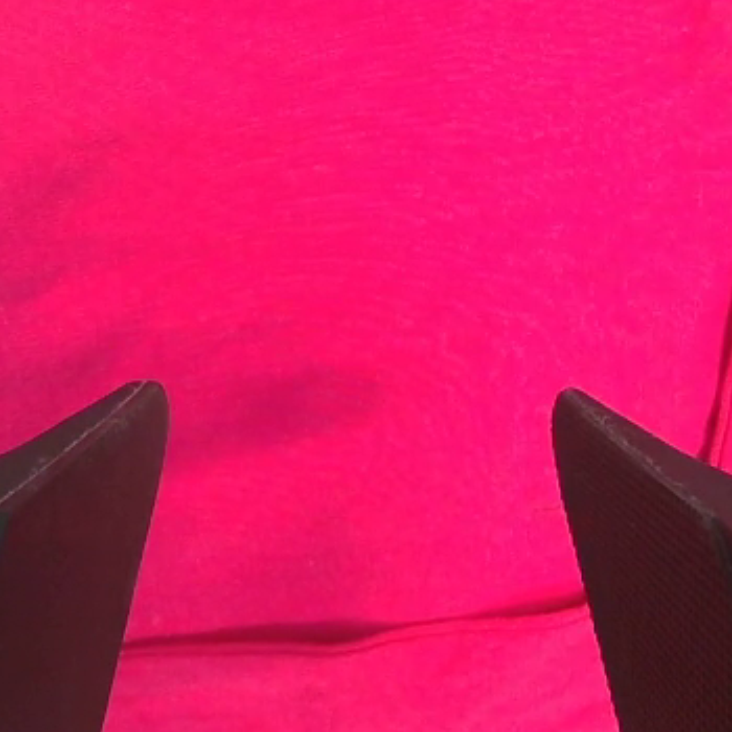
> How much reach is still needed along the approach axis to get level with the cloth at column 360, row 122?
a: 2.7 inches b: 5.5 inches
a
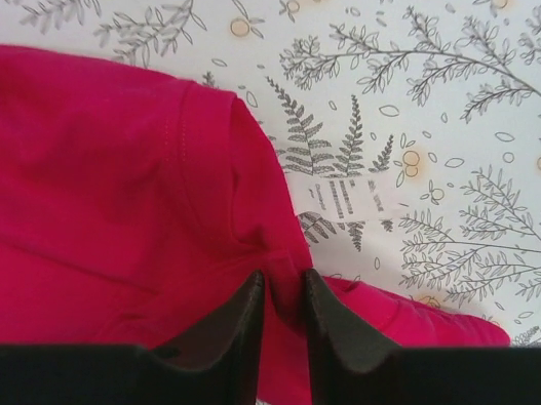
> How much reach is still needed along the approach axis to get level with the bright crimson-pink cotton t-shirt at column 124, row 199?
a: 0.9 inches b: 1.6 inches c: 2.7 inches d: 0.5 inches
b
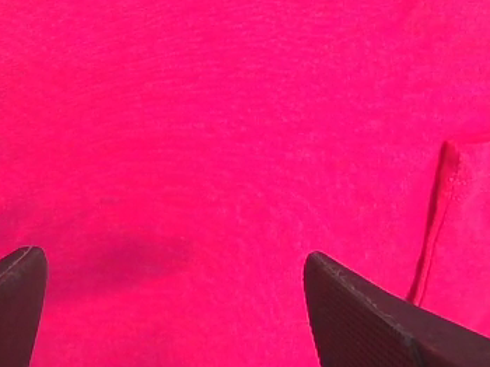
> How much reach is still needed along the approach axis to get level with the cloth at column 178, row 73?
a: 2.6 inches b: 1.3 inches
a
